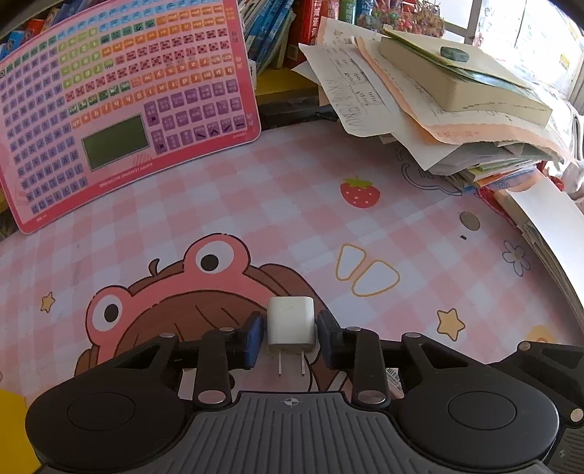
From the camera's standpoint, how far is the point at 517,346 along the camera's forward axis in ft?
0.511

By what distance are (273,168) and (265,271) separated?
0.118 m

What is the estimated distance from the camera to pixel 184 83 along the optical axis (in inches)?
8.81

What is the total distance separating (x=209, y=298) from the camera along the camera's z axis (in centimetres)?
17.9

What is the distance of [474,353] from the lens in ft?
0.513

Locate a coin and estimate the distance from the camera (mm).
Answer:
(470,221), 231 mm

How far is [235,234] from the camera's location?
21.2 centimetres

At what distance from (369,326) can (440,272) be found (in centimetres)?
8.0

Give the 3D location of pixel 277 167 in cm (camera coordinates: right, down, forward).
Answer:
(-1.5, -8.4, 26.2)

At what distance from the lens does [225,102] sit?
0.828 ft

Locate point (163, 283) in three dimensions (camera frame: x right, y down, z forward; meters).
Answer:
(-0.095, 0.023, 0.184)

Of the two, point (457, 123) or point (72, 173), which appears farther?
point (72, 173)

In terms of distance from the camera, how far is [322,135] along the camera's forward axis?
303mm

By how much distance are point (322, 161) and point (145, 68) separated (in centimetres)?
21.3

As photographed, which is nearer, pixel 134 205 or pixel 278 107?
pixel 134 205

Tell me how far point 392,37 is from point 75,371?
0.455 m

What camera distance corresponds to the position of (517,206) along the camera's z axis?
0.669 ft

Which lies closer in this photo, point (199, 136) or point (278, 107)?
point (199, 136)
